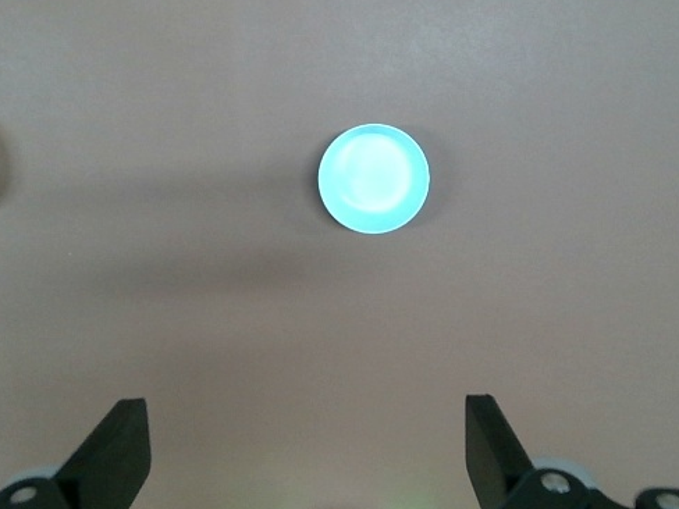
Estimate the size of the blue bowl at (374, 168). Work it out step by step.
Real span ≈ 12.2 cm
Edge pixels: (319, 178), (429, 178)
Span in the image = 429 − 319 = 110 px
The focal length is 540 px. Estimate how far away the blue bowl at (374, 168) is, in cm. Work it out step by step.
Distance = focal length × real span / span in the image = 540 × 12.2 / 110 = 59.9 cm
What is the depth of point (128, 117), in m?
0.614
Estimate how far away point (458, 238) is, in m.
0.641
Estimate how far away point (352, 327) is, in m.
0.666
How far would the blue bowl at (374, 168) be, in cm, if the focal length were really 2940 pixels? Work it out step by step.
Distance = focal length × real span / span in the image = 2940 × 12.2 / 110 = 326.1 cm
